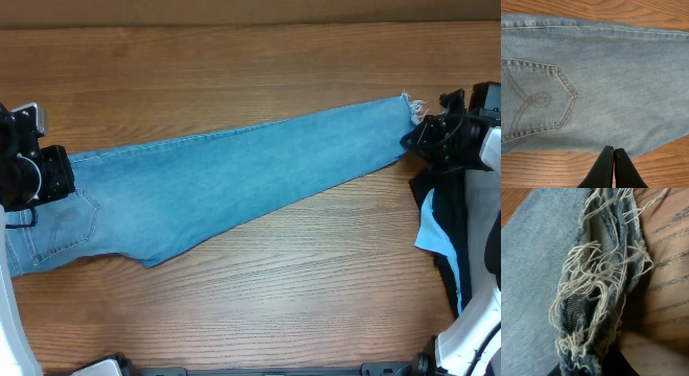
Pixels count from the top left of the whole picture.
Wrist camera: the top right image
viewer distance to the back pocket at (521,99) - 0.31 m
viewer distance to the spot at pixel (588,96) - 0.32 m
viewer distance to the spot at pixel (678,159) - 0.35 m
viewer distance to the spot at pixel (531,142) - 0.31 m
